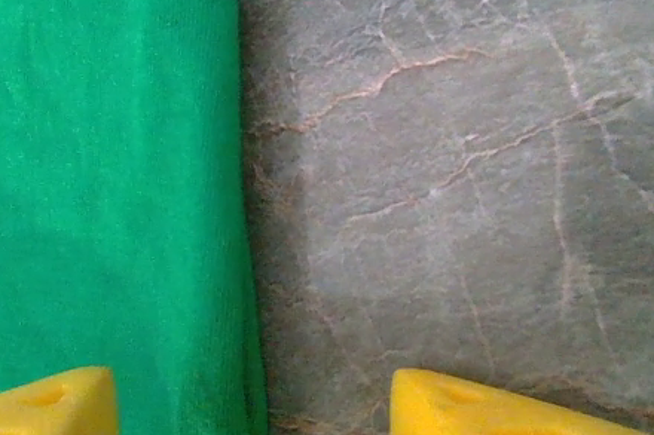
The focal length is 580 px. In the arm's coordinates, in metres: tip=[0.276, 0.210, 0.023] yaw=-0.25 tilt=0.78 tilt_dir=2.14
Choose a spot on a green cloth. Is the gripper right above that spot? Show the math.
Green cloth: at (3, 123)
Going straight down, the gripper lands at: (294, 373)
Error right in the image ≈ -0.073 m
Error up in the image ≈ 0.050 m
Image right, in the arm's axes = (cos(yaw), sin(yaw)) = (cos(-0.25), sin(-0.25)) = (0.969, -0.247)
Image up, in the arm's axes = (-sin(yaw), cos(yaw)) = (0.247, 0.969)
Move = error right × image right + error up × image up = -0.073 × (0.969, -0.247) + 0.050 × (0.247, 0.969) = (-0.058, 0.066) m
New position = tip + move = (0.276, 0.210) + (-0.058, 0.066) = (0.218, 0.276) m
Length of the move = √((-0.058)² + 0.066²) = 0.088 m
Lined up (within 0.02 m)? 0.088 ≥ 0.02, so no
